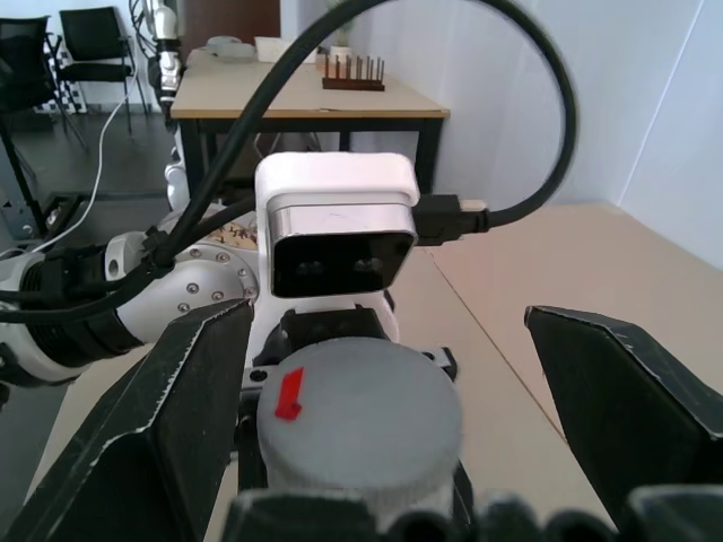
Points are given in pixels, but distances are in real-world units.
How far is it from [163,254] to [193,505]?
0.099m

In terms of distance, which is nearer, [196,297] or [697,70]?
[196,297]

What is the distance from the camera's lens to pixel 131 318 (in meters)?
0.224

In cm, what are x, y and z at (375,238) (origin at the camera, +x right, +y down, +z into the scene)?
(0.6, -0.9, 12.7)

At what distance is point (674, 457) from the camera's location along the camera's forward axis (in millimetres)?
61

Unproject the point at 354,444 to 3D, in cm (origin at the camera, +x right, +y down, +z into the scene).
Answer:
(0.0, 4.0, 10.1)

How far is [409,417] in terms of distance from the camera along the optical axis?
0.355 ft

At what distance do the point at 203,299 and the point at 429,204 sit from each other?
12.9 centimetres

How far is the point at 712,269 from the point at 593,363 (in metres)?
0.778

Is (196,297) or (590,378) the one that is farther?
(196,297)

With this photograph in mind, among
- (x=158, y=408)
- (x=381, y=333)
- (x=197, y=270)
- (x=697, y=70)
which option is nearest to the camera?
(x=158, y=408)

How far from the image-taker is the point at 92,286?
0.713ft

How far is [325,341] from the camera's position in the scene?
0.138 meters

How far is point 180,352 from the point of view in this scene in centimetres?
7.0

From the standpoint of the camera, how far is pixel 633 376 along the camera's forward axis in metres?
0.068

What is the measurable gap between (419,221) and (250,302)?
0.071 meters

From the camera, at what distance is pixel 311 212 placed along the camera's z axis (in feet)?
0.400

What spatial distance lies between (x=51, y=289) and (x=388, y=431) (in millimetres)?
190

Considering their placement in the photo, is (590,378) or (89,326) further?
(89,326)

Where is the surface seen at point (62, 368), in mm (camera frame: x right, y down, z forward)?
(-155, 53, 236)

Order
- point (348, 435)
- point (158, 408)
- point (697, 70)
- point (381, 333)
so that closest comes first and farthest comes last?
point (158, 408), point (348, 435), point (381, 333), point (697, 70)

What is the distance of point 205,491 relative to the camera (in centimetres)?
7.2

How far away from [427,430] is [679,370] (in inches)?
2.17
